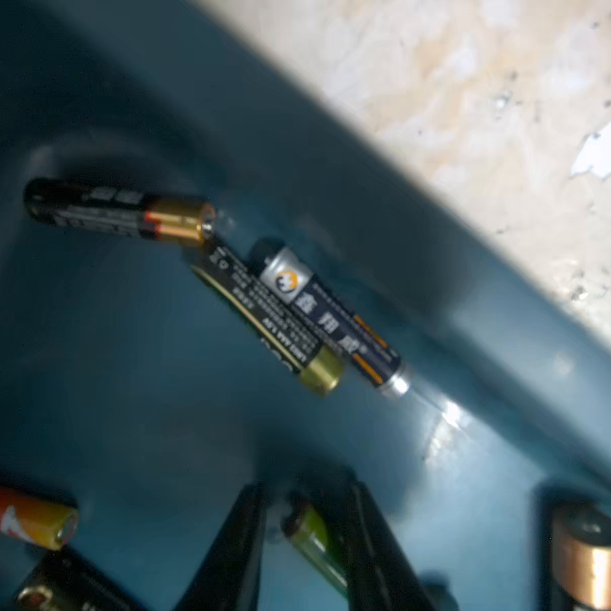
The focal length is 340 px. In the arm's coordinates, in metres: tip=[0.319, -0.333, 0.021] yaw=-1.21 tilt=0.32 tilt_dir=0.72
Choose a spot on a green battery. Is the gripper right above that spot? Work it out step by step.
Green battery: at (309, 535)
Going straight down, the gripper lands at: (312, 499)
Error right in the picture ≈ 0.000 m
Error up in the picture ≈ -0.006 m
Picture right, in the arm's axes = (cos(yaw), sin(yaw)) = (cos(-1.21), sin(-1.21)) = (0.353, -0.936)
Picture up, in the arm's axes = (-sin(yaw), cos(yaw)) = (0.936, 0.353)
Move = error right · picture right + error up · picture up = 0.000 · (0.353, -0.936) + (-0.006) · (0.936, 0.353) = (-0.006, -0.002) m
New position = tip + move = (0.319, -0.333) + (-0.006, -0.002) = (0.313, -0.335) m
Length of the move = √((-0.006)² + (-0.002)²) = 0.006 m
Lined up (within 0.02 m)? 0.006 < 0.02, so yes
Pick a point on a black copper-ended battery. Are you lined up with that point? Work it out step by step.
Black copper-ended battery: at (115, 211)
Going straight down, the gripper lands at: (312, 499)
Error right in the picture ≈ -0.046 m
Error up in the picture ≈ 0.074 m
Picture right, in the arm's axes = (cos(yaw), sin(yaw)) = (cos(-1.21), sin(-1.21)) = (0.353, -0.936)
Picture up, in the arm's axes = (-sin(yaw), cos(yaw)) = (0.936, 0.353)
Move = error right · picture right + error up · picture up = -0.046 · (0.353, -0.936) + 0.074 · (0.936, 0.353) = (0.053, 0.069) m
New position = tip + move = (0.319, -0.333) + (0.053, 0.069) = (0.372, -0.264) m
Length of the move = √(0.053² + 0.069²) = 0.087 m
Lined up (within 0.02 m)? 0.087 ≥ 0.02, so no
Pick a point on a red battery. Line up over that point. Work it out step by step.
Red battery: at (37, 520)
Going straight down, the gripper lands at: (312, 499)
Error right in the picture ≈ -0.080 m
Error up in the picture ≈ -0.007 m
Picture right, in the arm's axes = (cos(yaw), sin(yaw)) = (cos(-1.21), sin(-1.21)) = (0.353, -0.936)
Picture up, in the arm's axes = (-sin(yaw), cos(yaw)) = (0.936, 0.353)
Move = error right · picture right + error up · picture up = -0.080 · (0.353, -0.936) + (-0.007) · (0.936, 0.353) = (-0.035, 0.072) m
New position = tip + move = (0.319, -0.333) + (-0.035, 0.072) = (0.284, -0.261) m
Length of the move = √((-0.035)² + 0.072²) = 0.080 m
Already lined up (within 0.02 m)? 0.080 ≥ 0.02, so no
